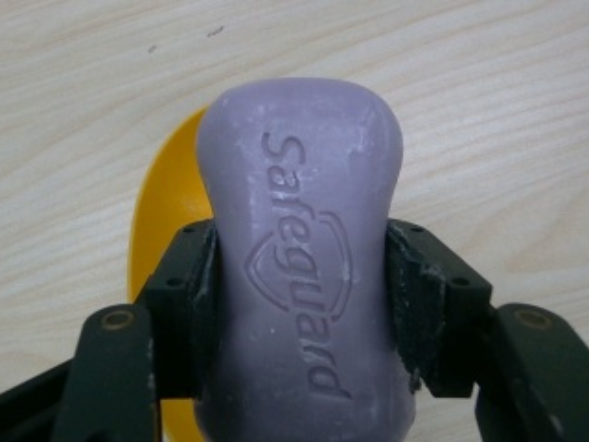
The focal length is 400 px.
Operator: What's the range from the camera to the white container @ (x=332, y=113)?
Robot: I don't see the white container anywhere in the frame.
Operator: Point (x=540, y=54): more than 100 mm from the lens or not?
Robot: Yes.
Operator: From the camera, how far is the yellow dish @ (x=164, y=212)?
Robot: 137 mm.
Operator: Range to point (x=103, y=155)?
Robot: 189 mm.
